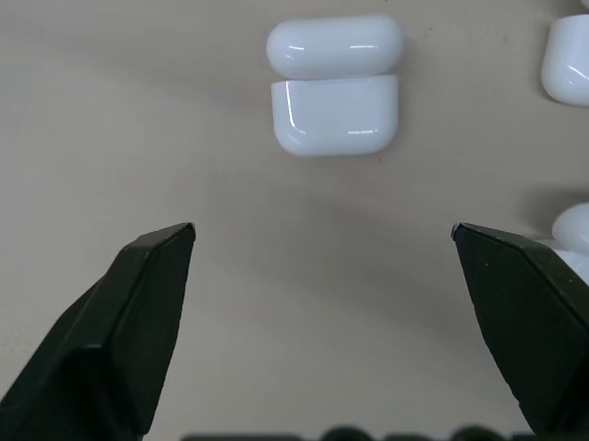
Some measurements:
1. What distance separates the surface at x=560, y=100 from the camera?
0.148 m.
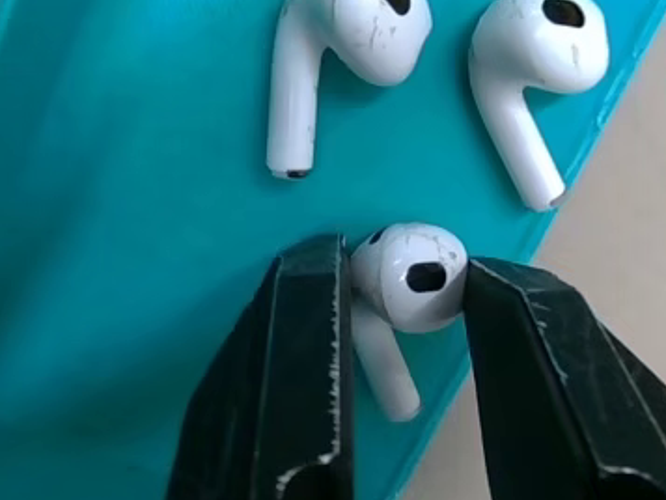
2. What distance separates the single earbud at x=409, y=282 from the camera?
0.093 m.
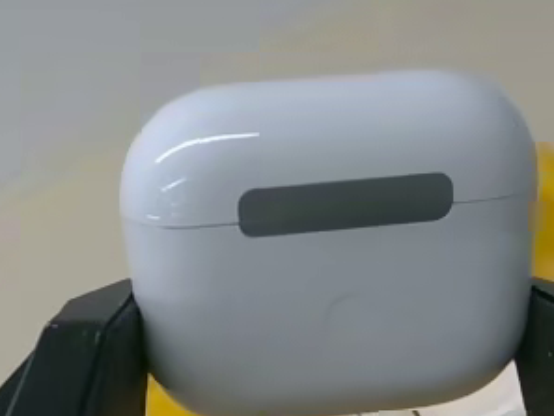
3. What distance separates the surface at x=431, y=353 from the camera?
0.089 m.
